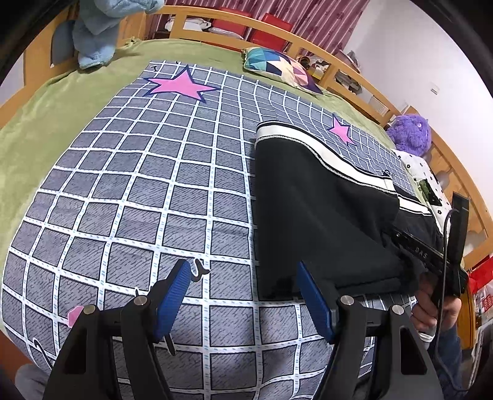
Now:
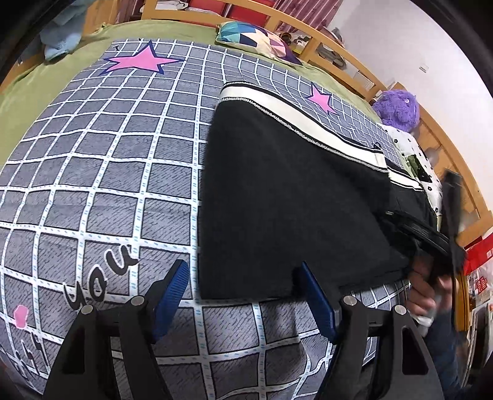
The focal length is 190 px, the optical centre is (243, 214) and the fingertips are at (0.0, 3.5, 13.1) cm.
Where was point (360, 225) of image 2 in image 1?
[371, 244]
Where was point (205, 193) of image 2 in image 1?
[258, 219]
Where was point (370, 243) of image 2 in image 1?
[380, 262]
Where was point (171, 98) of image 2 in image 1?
[217, 129]
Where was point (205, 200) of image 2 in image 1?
[258, 225]
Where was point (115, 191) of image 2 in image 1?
[185, 214]
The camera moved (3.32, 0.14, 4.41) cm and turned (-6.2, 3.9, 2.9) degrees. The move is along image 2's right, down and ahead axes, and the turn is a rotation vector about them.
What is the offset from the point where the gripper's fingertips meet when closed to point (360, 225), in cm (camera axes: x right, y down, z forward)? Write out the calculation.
Same point in image 1: (371, 244)
Lens distortion: too large to triangulate
Depth ≈ 19.4 cm
Right of the camera ≈ 13.9 cm
Down from the camera ≈ 1.3 cm
From the fingertips = (right, down, depth) - fingertips = (13.9, 1.3, 19.4) - (0.0, 3.5, 13.1) = (13.9, -2.2, 6.3) cm
Between the fingers? no
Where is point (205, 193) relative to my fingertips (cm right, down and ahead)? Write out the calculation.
Same point in image 1: (258, 219)
Lens distortion: small
Without the rotation = (258, 219) rotated by (6.2, -3.9, -2.9) degrees = (245, 198)
Parallax in x = 245 - 205 = 40 px
Pixels from centre = 245 - 243 = 2 px
Depth = (focal length × move right - pixels from centre × move ahead) / parallax = (190 × 3.32 - 2 × 4.41) / 40 = (630.8 - 8.82) / 40 = 621.98 / 40 = 15.5 cm
Right of the camera = (x - centre x) × depth / focal length = (205 - 243) × 15.5 / 190 = -3.1 cm
Down from the camera = (y - centre y) × depth / focal length = (193 - 214) × 15.5 / 190 = -1.7 cm
From the fingertips = (right, down, depth) - fingertips = (-3.1, -1.7, 15.5) - (0.0, 3.5, 13.1) = (-3.1, -5.2, 2.4) cm
Between the fingers? no
